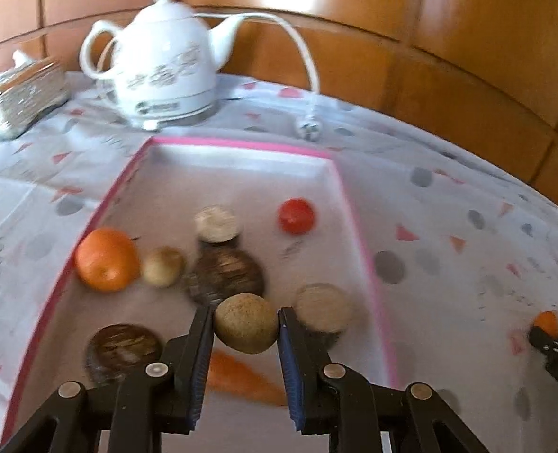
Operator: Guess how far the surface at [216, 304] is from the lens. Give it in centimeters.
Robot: 15.5 cm.
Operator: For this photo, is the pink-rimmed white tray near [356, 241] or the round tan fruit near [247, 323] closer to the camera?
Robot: The round tan fruit.
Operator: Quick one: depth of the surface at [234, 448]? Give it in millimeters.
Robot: 112 mm.
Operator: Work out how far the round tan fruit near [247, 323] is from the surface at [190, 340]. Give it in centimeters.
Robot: 2.5 cm.
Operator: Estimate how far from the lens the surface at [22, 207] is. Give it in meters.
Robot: 0.204 m.
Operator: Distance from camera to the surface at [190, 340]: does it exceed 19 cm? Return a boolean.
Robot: False
